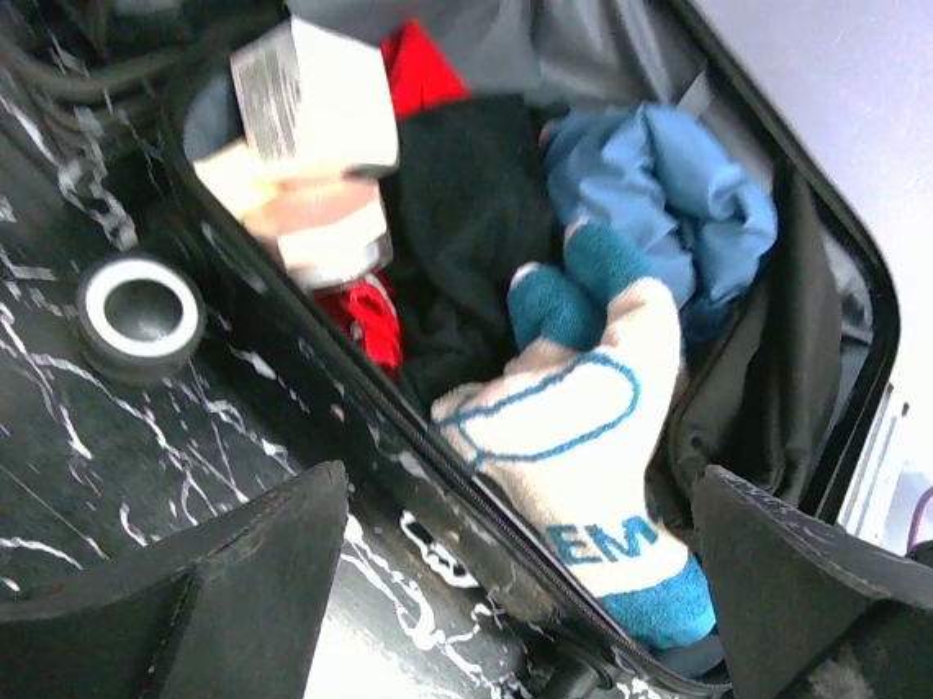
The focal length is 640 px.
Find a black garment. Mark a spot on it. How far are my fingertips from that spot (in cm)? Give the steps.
Where the fingertips would meet: at (518, 481), depth ≈ 14.9 cm
Black garment: at (467, 203), depth ≈ 30.3 cm
Forward = object depth − fingertip depth = 30.3 − 14.9 = 15.4 cm
Right of the fingertips ≈ -2.6 cm
Down from the fingertips ≈ -11.2 cm
Total distance = √(forward² + right² + down²) = √(15.4² + (-2.6)² + (-11.2)²) = 19.2 cm
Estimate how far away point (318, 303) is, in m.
0.292
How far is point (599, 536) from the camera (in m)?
0.300
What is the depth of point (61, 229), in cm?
33.8
